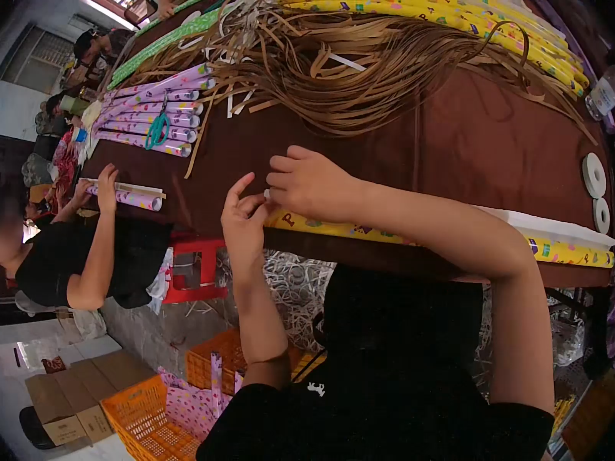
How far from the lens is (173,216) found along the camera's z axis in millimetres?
438

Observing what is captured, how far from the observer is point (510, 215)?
0.232m

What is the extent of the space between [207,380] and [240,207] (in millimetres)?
978

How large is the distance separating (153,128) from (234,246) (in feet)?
1.268

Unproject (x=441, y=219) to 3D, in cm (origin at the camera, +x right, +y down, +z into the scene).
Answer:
(14.9, -1.3, 23.2)

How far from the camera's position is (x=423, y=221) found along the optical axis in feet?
0.785

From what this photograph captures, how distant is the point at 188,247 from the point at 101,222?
1.847 feet

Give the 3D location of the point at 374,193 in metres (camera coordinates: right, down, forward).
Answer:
(0.076, -0.042, 0.259)

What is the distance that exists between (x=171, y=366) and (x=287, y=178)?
78.28 inches

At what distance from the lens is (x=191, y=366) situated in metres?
0.892

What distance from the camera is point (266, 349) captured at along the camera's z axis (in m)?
0.342

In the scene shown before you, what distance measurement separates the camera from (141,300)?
0.902 m

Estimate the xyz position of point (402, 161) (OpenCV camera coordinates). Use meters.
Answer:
(0.136, -0.098, 0.306)

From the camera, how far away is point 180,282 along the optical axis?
1.422 m

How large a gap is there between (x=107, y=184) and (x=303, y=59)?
575mm

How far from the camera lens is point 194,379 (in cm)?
86.4

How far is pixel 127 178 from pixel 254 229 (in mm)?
513

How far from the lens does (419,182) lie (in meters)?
0.300
